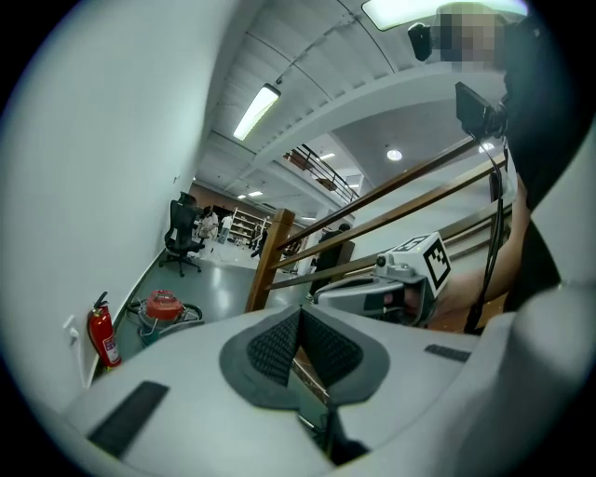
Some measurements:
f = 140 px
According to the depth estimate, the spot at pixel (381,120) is 2.57 m from the camera.
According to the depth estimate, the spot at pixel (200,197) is 4.84 m from the camera.
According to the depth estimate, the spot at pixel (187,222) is 1.65 m from the camera.
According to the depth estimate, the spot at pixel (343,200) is 5.00 m from the camera.
